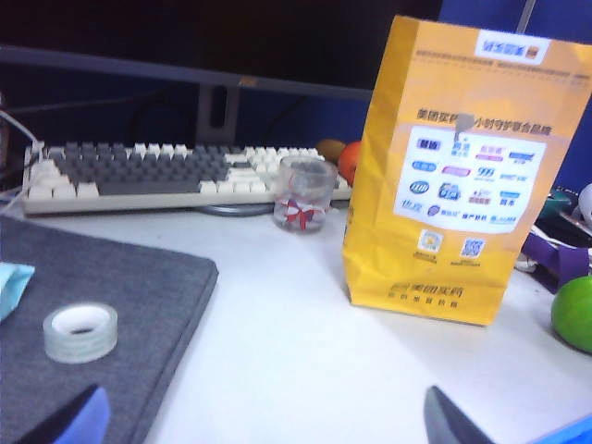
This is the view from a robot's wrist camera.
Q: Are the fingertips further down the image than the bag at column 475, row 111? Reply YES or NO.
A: YES.
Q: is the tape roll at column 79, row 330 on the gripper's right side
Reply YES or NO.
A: NO
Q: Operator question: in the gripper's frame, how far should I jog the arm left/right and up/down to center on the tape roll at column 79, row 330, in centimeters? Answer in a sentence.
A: The gripper should go 15.1 cm to the left and 13.2 cm down.
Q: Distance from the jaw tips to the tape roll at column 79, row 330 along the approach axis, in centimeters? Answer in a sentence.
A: The forward distance from the fingertips along the gripper's pointing direction to the tape roll at column 79, row 330 is 15.8 cm.
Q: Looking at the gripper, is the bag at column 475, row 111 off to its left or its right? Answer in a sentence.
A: Aligning the TCP with the bag at column 475, row 111 requires a shift to the right.
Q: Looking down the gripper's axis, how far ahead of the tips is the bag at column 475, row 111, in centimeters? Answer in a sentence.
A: The fingertips would draw even with the bag at column 475, row 111 after a forward move of 27.7 cm.
